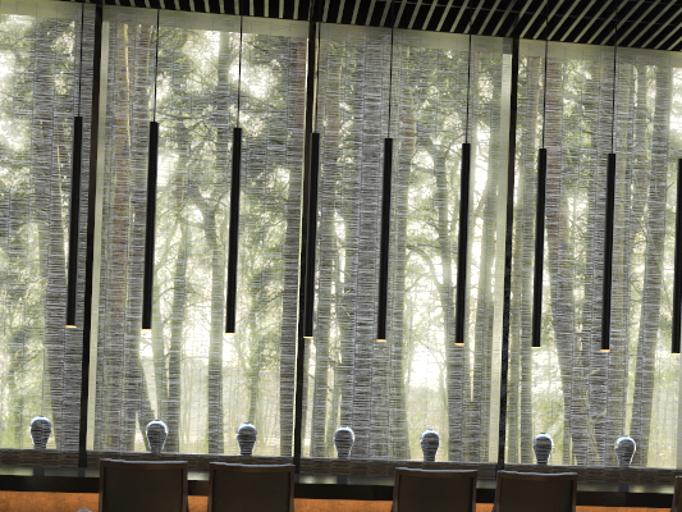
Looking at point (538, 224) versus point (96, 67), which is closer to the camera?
point (538, 224)

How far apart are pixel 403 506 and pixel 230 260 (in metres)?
1.90

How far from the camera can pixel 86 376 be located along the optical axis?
26.4 ft

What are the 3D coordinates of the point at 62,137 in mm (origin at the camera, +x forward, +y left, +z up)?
(8328, 1959, 813)

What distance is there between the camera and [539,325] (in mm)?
7115

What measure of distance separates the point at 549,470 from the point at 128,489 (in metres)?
3.49

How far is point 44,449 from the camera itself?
316 inches

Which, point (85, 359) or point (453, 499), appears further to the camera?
point (85, 359)

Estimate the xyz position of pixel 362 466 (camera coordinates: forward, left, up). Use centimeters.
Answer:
(815, -15, -153)

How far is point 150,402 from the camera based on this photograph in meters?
20.8

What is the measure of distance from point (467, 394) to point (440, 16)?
13.7 m

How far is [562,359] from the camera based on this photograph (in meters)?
21.5

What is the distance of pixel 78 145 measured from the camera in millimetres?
7070

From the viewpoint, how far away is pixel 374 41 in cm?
883

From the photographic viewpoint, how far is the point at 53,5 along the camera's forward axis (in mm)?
8474

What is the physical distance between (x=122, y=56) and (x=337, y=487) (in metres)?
16.4

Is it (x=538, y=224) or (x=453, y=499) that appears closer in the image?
(x=453, y=499)

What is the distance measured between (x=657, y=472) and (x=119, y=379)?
158 inches

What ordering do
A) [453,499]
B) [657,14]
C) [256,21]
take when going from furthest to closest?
[256,21] > [657,14] > [453,499]

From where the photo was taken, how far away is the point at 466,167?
722 cm

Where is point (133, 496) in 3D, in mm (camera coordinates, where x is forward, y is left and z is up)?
(6042, 1114, -1285)

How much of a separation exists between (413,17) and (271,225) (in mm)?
1778

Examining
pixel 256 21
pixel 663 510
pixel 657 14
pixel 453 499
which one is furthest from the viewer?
pixel 256 21
